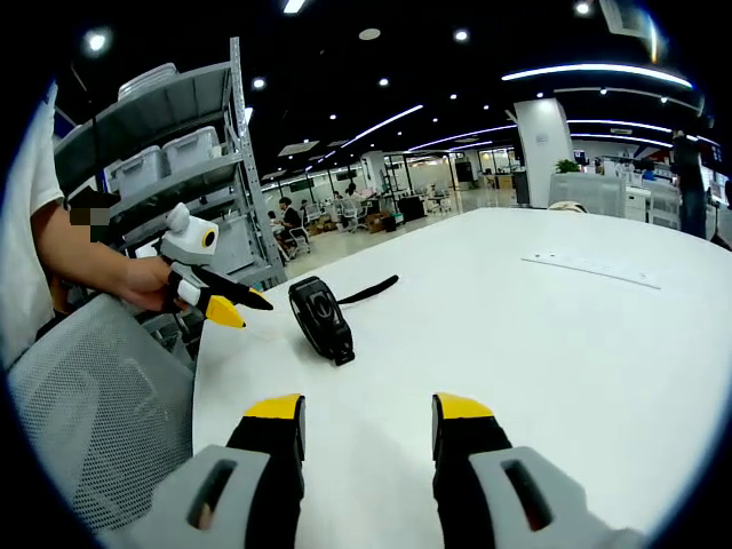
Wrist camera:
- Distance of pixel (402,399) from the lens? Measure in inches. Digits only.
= 7.6
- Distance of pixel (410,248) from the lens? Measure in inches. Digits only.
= 24.7
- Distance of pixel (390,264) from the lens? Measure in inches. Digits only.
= 21.4
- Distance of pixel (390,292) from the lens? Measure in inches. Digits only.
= 16.0
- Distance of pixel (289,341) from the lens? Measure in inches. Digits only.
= 13.0
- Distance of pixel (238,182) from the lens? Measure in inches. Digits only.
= 51.2
